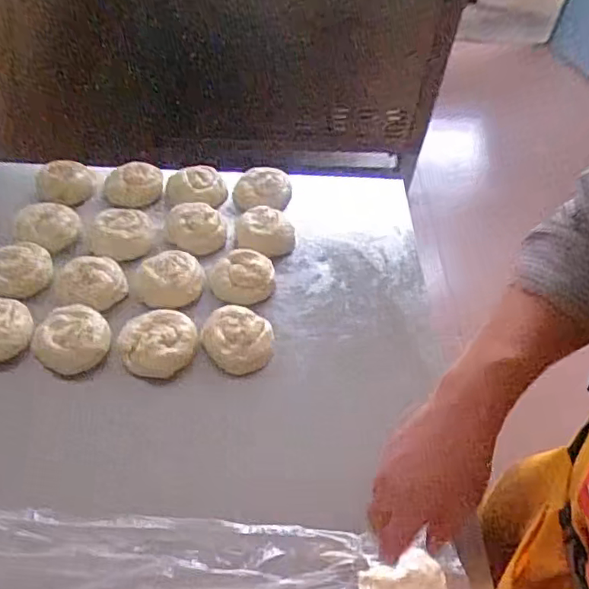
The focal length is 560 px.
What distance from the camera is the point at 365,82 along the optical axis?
1.298 metres

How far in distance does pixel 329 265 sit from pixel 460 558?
0.405m

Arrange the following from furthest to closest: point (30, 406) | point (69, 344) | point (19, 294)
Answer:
point (30, 406) > point (19, 294) > point (69, 344)

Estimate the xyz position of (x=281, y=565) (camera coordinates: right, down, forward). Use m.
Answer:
(-0.013, 0.263, 0.549)

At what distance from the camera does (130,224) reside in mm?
792

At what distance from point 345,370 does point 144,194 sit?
40.7 cm

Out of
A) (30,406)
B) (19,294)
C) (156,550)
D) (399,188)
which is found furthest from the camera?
(399,188)

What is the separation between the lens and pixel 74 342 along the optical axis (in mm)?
649

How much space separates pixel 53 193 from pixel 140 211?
0.165 metres

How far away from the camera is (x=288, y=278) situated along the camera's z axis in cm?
77.2

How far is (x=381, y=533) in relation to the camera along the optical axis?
1.592ft

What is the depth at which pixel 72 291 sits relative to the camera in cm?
71.2

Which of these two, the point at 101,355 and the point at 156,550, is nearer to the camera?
the point at 156,550

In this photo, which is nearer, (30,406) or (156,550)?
(156,550)

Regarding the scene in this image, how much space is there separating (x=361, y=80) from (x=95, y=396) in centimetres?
90.0

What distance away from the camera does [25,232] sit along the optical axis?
780 mm

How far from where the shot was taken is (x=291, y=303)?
2.449ft

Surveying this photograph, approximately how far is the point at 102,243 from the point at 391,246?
411 mm

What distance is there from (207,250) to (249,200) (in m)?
0.112

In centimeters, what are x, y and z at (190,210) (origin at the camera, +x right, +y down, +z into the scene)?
(-14.9, -12.1, 80.8)

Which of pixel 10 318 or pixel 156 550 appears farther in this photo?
pixel 10 318

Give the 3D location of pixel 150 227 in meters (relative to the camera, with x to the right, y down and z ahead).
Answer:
(-0.205, -0.096, 0.800)

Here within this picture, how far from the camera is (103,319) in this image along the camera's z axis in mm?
688
